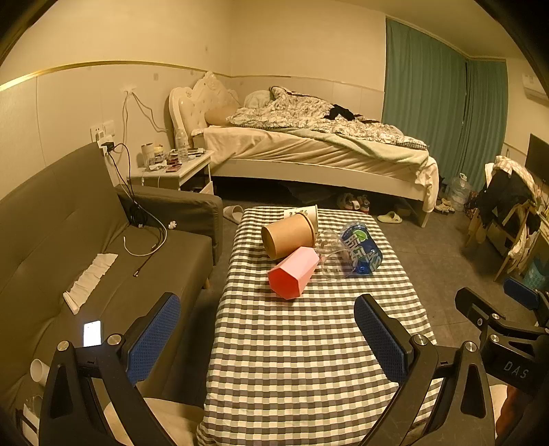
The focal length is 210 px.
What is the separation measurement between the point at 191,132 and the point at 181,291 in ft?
4.21

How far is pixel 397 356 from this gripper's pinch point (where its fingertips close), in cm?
8.8

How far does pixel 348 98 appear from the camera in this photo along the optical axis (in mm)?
2228

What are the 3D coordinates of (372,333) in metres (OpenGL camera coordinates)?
(0.052, -0.049, -0.087)

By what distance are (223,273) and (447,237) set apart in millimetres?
1911

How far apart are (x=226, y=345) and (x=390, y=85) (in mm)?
3336

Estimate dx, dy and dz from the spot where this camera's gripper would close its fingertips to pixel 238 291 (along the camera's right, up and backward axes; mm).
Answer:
(-50, -68, -242)

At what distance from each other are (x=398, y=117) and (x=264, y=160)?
2377 millimetres

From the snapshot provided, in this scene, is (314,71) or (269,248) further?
(314,71)

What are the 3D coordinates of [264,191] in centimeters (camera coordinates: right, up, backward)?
(-1.5, 38.4, -186.1)

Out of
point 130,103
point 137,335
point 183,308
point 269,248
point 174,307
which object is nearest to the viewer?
point 137,335

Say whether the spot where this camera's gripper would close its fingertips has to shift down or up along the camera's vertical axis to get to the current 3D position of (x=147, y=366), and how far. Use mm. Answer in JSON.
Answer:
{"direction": "down", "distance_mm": 22}

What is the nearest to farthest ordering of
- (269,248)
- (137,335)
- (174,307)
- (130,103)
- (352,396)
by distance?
(137,335), (174,307), (352,396), (269,248), (130,103)

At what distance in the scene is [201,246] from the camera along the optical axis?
0.81m

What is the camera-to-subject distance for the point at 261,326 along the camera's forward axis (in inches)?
12.61

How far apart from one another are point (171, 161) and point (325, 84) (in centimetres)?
229.3

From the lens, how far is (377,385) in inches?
8.79

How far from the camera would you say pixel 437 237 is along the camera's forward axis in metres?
1.39

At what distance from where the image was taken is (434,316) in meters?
0.81

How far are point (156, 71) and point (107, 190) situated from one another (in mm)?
942

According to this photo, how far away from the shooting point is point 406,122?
224.0 cm

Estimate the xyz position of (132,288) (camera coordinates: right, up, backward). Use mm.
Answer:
(-457, -181, -599)

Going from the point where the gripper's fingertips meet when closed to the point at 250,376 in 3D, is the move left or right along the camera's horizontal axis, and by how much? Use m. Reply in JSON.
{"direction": "left", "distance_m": 0.022}

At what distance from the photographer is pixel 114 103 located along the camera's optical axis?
0.75 m

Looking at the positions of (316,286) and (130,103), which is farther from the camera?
(130,103)

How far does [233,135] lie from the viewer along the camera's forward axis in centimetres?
138.4

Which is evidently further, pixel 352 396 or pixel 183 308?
pixel 183 308
